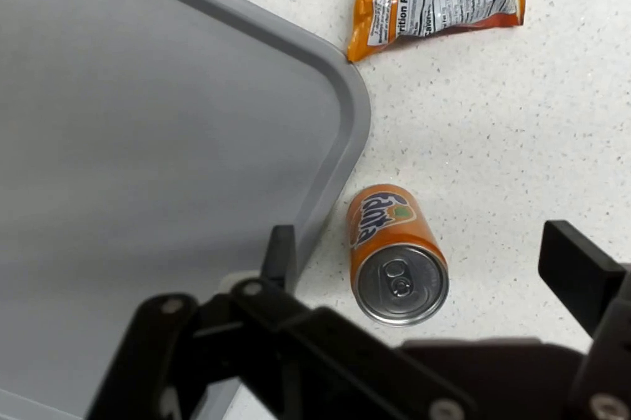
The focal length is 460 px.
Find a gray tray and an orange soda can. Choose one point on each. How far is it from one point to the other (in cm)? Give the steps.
Gray tray: pixel (149, 117), depth ~ 32.9 cm
Orange soda can: pixel (399, 265), depth ~ 25.3 cm
Offset across the image ~ 19.3 cm
Depth offset = 32.9 - 25.3 = 7.6 cm
Distance = sqrt(offset across the image**2 + depth offset**2) = sqrt(19.3**2 + 7.6**2) = 20.7 cm
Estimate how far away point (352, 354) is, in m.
0.082
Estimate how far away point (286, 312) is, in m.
0.101
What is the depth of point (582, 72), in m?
0.319
